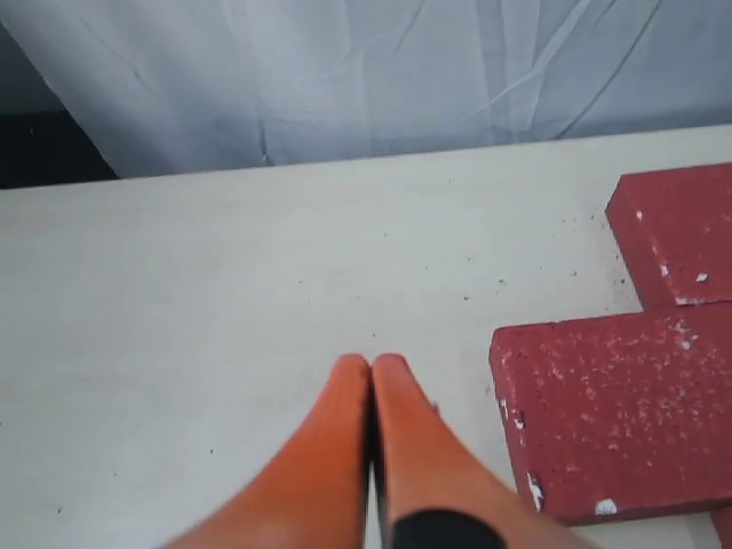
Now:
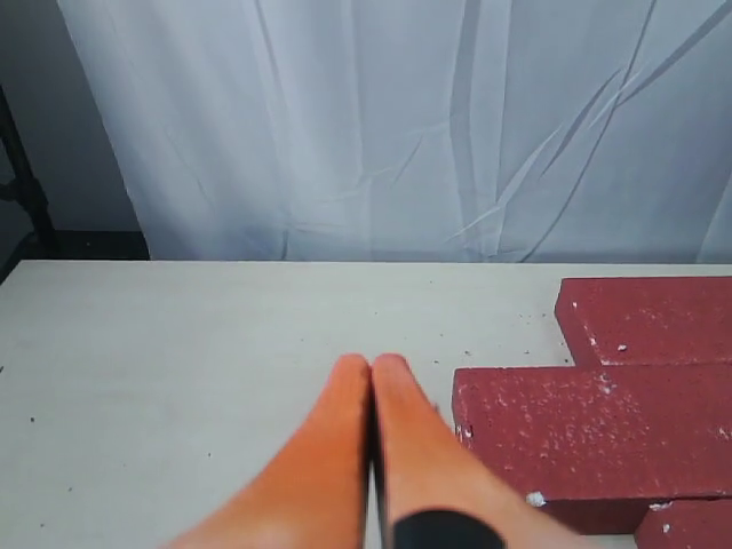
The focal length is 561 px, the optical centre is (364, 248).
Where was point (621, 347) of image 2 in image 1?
[701, 276]
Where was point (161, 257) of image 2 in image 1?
[115, 163]
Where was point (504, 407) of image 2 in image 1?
[561, 381]
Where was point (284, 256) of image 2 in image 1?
[264, 152]
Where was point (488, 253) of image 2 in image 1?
[519, 129]
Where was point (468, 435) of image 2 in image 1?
[519, 425]
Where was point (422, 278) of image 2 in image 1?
[438, 175]
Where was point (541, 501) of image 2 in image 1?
[613, 512]
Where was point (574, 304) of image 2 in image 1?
[639, 215]
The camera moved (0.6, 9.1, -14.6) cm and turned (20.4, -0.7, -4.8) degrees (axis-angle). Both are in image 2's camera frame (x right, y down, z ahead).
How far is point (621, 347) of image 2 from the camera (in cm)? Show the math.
Same point in image 1: (701, 276)
Lens distortion: small
With the camera's turn undone = (701, 276) rotated by (-20.4, 0.7, 4.8) degrees = (731, 523)
Parallax in y = 523 - 347 = 176 px
Pixels from centre = 523 - 248 = 275 px
Depth = (focal length · move down - pixels from centre · move ahead) / parallax = (561 · 9.1 - 275 · (-14.6)) / 176 = (5105.1 - (-4015)) / 176 = 9120.1 / 176 = 51.8 cm
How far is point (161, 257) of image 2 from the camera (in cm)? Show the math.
Same point in image 1: (115, 163)
Lens distortion: small
With the camera's turn undone = (115, 163) rotated by (-20.4, 0.7, 4.8) degrees = (122, 344)
Parallax in y = 344 - 257 = 87 px
Pixels from centre = 344 - 248 = 96 px
Depth = (focal length · move down - pixels from centre · move ahead) / parallax = (561 · 9.1 - 96 · (-14.6)) / 87 = (5105.1 - (-1401.6)) / 87 = 6506.7 / 87 = 74.8 cm
